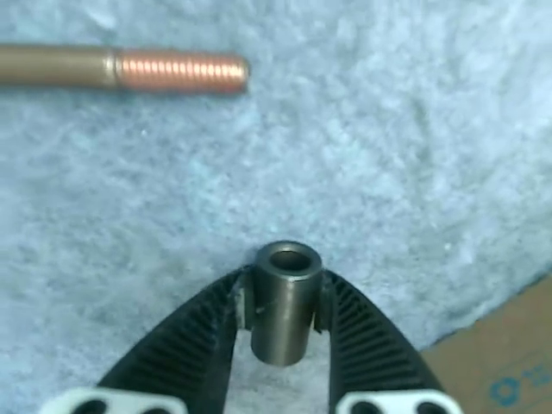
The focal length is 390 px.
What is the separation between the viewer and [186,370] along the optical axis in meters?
0.084

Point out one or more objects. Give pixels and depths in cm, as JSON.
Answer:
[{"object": "dark metal sleeve", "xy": [283, 297], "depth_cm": 10.3}, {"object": "cardboard box", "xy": [500, 366], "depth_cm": 10.6}]

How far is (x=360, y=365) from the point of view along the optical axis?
0.285 ft

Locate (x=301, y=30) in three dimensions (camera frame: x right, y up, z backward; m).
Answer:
(0.003, 0.038, -0.085)

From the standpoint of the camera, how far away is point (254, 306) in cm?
11.2

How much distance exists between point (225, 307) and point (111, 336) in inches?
2.16

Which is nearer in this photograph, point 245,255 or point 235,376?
point 245,255

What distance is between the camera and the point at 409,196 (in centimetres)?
10.1

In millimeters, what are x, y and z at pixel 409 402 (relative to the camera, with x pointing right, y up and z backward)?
(24, -37, -75)

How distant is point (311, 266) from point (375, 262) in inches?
0.80

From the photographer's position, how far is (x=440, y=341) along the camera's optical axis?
126mm

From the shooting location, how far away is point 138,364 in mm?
84

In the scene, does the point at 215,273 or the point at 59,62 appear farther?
the point at 215,273

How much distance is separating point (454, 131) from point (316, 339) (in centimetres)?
7.7

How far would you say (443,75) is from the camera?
87mm

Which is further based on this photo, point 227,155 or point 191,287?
point 191,287

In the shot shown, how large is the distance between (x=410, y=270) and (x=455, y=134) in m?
0.040

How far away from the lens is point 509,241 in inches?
4.17
